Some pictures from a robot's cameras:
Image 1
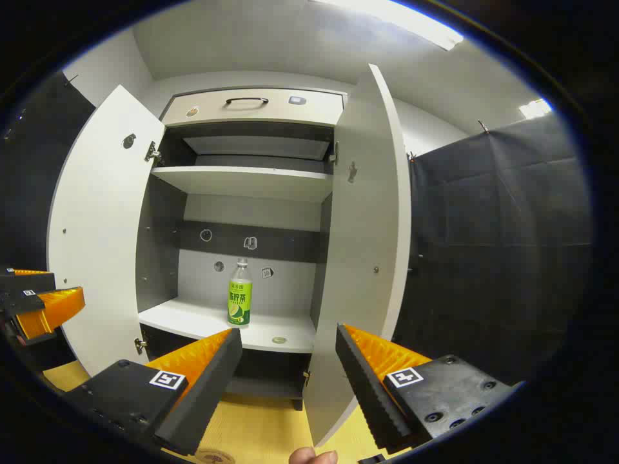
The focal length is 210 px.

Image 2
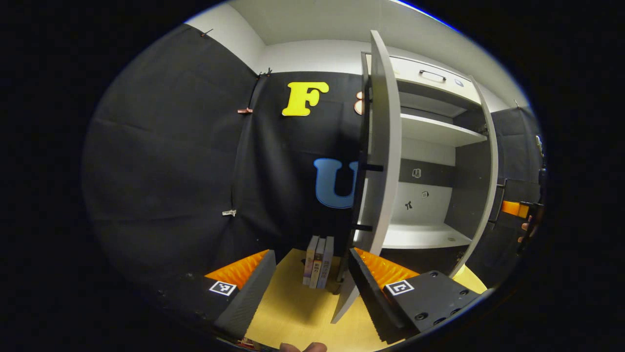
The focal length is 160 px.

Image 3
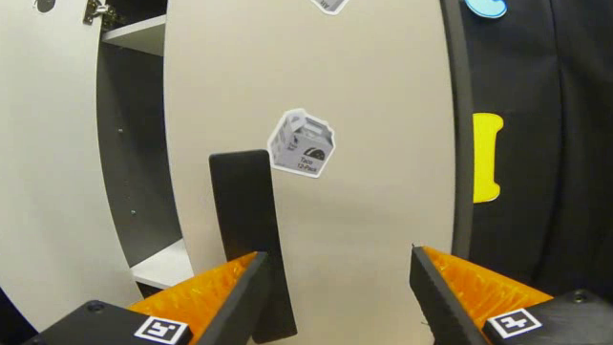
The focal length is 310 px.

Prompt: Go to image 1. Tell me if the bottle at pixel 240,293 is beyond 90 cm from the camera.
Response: no

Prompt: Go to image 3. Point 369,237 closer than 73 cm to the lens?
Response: yes

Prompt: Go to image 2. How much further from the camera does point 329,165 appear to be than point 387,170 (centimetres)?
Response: 77.1 cm more distance.

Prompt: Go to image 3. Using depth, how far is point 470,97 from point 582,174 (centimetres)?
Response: It's about 87.0 cm.

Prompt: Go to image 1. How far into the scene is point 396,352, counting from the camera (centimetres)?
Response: Close to 9.1 cm.

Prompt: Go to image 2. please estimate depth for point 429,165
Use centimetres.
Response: 59.3 cm, roughly.

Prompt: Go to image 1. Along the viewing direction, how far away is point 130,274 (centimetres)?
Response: That's 33.5 cm.

